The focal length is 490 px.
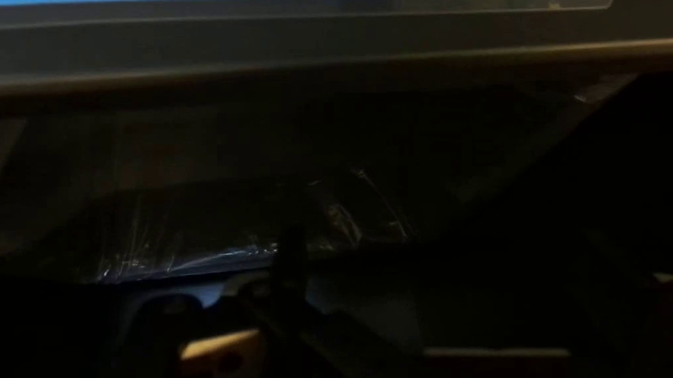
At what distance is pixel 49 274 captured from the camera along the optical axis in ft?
1.403

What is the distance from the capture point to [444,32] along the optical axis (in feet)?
0.488

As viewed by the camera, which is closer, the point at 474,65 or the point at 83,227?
the point at 474,65

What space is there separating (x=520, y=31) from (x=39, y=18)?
0.141 meters

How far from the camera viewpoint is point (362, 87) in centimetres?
15.3

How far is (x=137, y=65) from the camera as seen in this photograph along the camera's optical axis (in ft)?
0.441

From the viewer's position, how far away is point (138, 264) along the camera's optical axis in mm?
503

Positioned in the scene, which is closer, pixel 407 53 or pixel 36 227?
pixel 407 53

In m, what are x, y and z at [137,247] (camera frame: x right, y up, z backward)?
(-0.202, -0.059, -0.500)

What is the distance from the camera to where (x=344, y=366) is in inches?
3.31

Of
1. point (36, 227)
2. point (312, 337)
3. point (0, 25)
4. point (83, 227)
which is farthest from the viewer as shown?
point (83, 227)

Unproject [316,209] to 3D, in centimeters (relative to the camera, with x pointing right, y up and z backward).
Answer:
(-2.1, -2.2, -51.9)

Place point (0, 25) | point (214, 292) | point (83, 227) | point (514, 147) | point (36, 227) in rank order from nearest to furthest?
point (0, 25)
point (514, 147)
point (36, 227)
point (83, 227)
point (214, 292)

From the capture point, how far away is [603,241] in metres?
0.141

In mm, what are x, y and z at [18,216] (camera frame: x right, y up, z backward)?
(-219, -19, -340)

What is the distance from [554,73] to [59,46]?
153 mm

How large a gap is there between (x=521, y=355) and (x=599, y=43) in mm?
111

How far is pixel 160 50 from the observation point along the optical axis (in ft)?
0.445

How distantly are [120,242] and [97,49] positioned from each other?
40.1 centimetres

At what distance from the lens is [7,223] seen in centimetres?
33.2

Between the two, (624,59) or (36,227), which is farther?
(36,227)

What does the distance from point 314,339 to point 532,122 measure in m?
0.231
